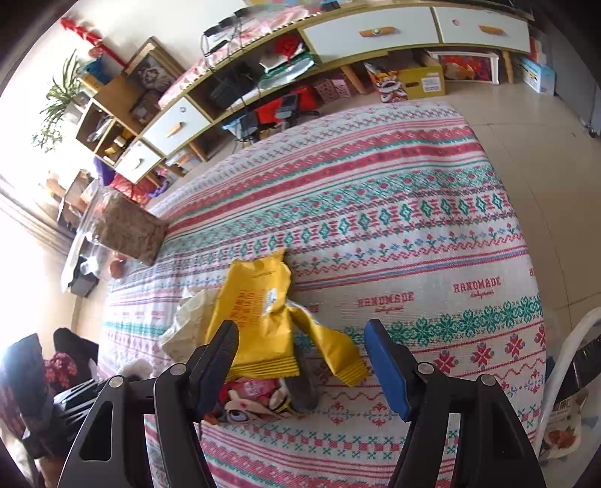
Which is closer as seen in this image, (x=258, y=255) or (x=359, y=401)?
(x=359, y=401)

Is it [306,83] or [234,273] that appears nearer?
[234,273]

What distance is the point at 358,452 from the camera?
11.7 cm

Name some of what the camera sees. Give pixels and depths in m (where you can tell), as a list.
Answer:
- can [262, 393]: 0.120 m
- white bin [571, 356]
- yellow wrapper [255, 307]: 0.165 m
- low cabinet [375, 33]

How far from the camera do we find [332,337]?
118 millimetres

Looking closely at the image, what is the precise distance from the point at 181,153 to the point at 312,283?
125.1cm

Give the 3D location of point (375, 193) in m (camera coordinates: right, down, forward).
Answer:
(0.064, -0.061, 0.187)

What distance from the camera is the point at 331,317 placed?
0.550 ft

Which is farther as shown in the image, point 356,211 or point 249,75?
point 249,75

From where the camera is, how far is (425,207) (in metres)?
0.162

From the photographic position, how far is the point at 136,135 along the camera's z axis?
32.65 inches

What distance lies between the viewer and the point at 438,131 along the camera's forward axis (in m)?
0.187

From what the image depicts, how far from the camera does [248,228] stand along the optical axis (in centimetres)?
24.6

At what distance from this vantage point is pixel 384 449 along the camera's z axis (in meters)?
0.110

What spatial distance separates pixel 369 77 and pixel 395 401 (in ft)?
3.346

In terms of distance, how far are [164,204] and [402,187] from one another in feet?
1.356

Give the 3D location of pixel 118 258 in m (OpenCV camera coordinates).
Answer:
(-0.400, -0.013, 0.388)

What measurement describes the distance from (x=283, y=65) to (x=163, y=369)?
3.214 ft
